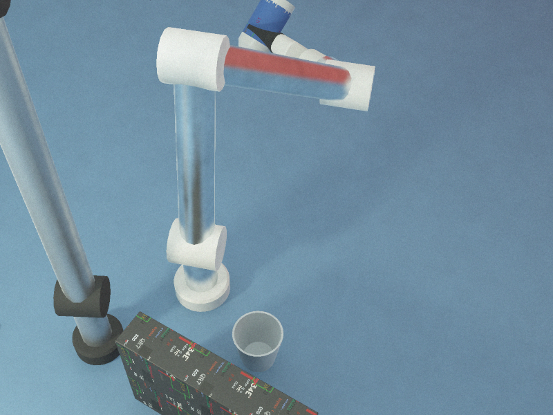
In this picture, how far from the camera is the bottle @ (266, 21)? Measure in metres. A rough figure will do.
1.4 meters.
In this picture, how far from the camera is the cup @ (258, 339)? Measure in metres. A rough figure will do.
1.2 meters.
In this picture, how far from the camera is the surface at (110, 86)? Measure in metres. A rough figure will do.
1.6 meters.
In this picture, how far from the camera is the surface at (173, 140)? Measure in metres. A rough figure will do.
1.5 meters.
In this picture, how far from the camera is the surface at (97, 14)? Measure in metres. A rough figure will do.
1.8 meters.
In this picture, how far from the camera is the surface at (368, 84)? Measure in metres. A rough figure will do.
1.1 meters.
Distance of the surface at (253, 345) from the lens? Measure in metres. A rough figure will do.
1.2 meters.
